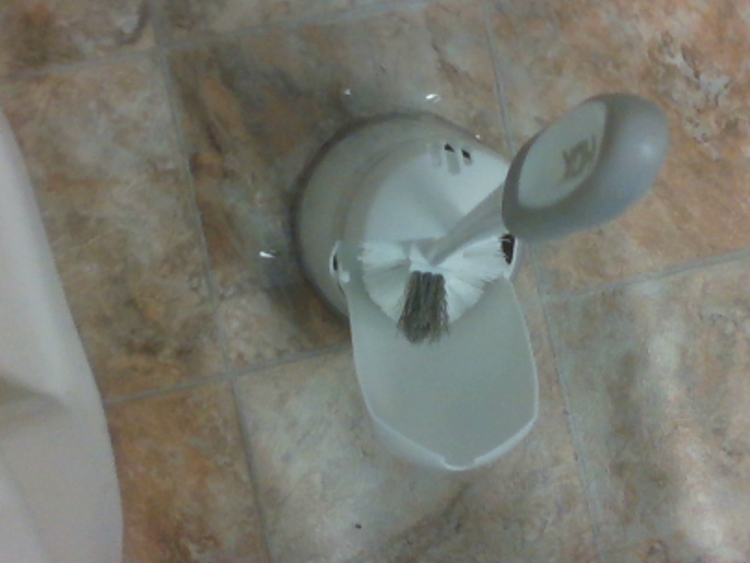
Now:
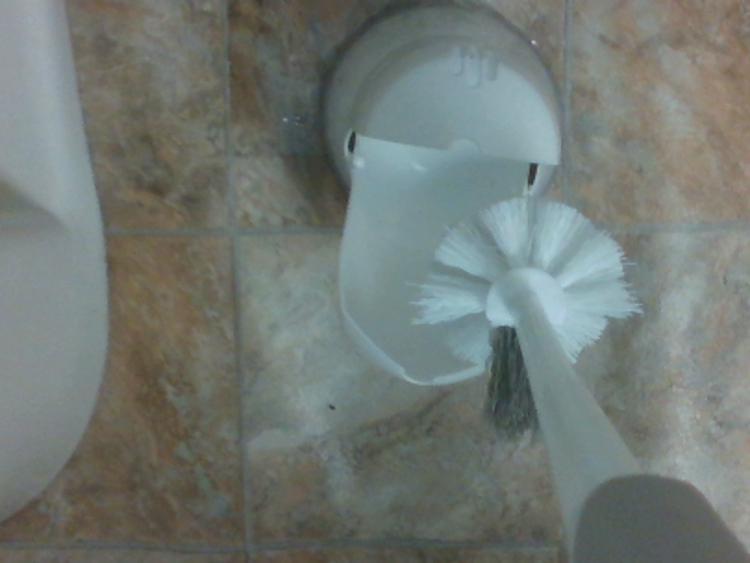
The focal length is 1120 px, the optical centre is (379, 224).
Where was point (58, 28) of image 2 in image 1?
[31, 214]
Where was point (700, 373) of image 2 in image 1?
[700, 410]
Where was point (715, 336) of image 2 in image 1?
[705, 372]
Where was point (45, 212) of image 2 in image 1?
[51, 392]
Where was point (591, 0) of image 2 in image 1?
[520, 89]
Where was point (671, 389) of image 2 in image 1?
[677, 432]
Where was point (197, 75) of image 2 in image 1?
[171, 231]
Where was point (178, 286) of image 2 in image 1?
[190, 439]
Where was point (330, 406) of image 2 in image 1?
[356, 525]
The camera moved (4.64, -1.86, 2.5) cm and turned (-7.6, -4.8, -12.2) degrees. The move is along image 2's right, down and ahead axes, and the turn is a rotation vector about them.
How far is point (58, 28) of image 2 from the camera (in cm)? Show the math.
Same point in image 1: (31, 214)
Lens distortion: small
With the camera's turn undone = (31, 214) rotated by (7.6, 4.8, 12.2) degrees = (152, 4)
Parallax in x = 152 − 58 = 94 px
Pixels from centre = 152 − 379 = -227 px
Depth = (focal length × move right − pixels from centre × move ahead) / parallax = (1120 × 4.64 − (-227) × 2.5) / 94 = (5196.8 − (-567.5)) / 94 = 5764.3 / 94 = 61.3 cm
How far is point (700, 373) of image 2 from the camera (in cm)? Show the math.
Same point in image 1: (700, 410)
Lens distortion: small
With the camera's turn undone = (700, 410) rotated by (7.6, 4.8, 12.2) degrees = (765, 338)
Parallax in x = 765 − 700 = 65 px
Pixels from centre = 765 − 379 = 386 px
Depth = (focal length × move right − pixels from centre × move ahead) / parallax = (1120 × 4.64 − 386 × 2.5) / 65 = (5196.8 − 965) / 65 = 4231.8 / 65 = 65.1 cm
